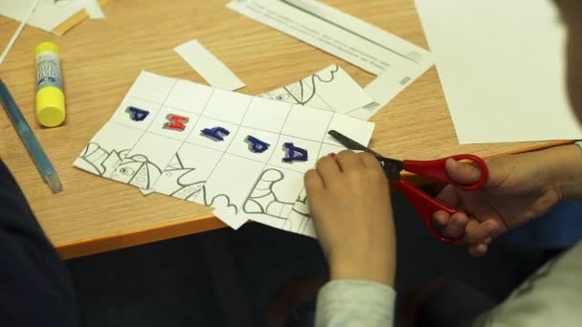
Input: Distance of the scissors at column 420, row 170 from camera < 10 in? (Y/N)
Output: N
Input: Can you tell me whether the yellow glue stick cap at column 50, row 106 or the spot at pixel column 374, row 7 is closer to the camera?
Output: The yellow glue stick cap at column 50, row 106
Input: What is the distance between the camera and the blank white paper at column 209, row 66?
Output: 31.3 in
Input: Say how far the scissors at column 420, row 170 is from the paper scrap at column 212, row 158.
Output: 6.9 in
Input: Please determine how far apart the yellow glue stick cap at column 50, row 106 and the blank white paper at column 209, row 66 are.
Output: 5.9 in
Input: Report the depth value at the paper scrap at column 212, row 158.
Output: 28.6 in
